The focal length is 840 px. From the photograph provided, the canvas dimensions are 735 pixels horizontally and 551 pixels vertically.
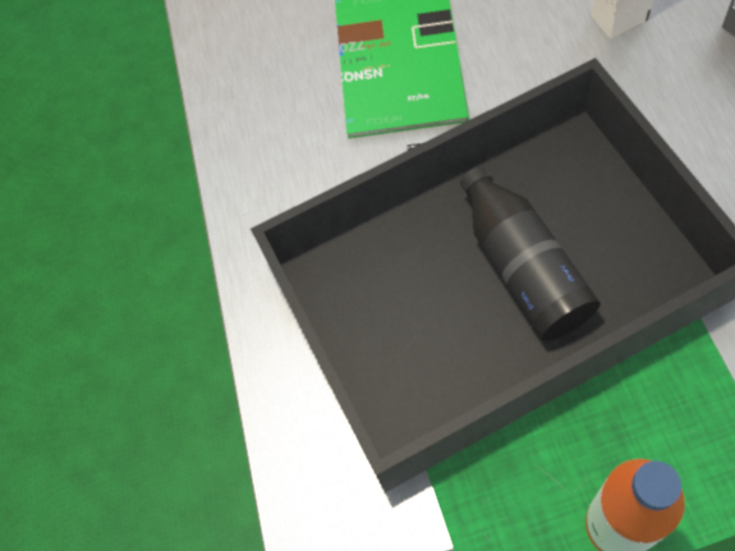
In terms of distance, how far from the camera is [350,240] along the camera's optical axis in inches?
33.61

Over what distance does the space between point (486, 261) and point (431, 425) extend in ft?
0.56

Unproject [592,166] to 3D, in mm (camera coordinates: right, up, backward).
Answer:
(231, 112, -855)

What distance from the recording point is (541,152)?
870 millimetres

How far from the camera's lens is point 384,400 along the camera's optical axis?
0.78 meters

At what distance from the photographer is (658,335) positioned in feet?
2.47

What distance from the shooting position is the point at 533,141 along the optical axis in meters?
0.88

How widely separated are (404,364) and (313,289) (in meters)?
0.12

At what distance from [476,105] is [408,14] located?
145 millimetres

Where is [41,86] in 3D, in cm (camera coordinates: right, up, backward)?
(-81.5, 47.4, -212.5)

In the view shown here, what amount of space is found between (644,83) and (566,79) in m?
0.13

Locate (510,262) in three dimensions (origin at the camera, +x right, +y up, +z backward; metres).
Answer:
(0.131, 0.012, -0.765)

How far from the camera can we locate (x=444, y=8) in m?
0.96

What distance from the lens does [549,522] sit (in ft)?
2.36

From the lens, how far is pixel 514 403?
70.4 centimetres

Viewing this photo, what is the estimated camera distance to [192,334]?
178.7 centimetres
